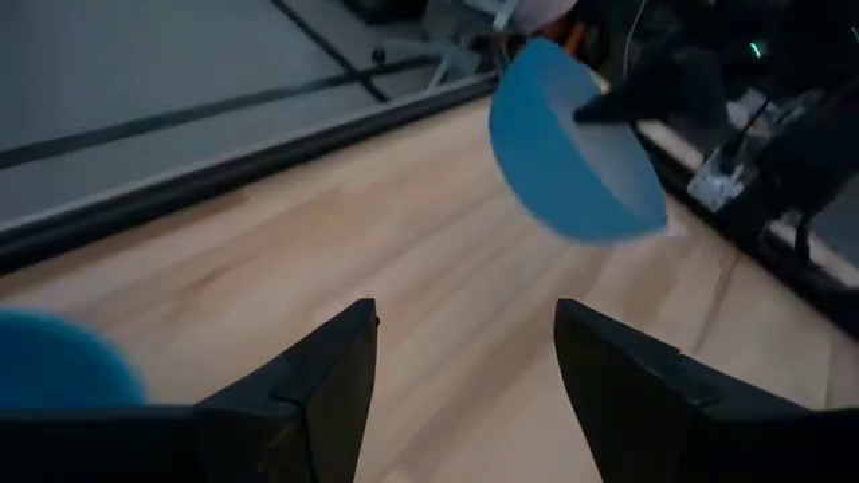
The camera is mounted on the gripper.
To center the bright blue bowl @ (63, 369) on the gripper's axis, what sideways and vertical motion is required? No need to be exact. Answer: left 19 centimeters, down 7 centimeters
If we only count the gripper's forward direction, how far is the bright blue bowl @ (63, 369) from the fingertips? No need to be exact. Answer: 8 centimeters
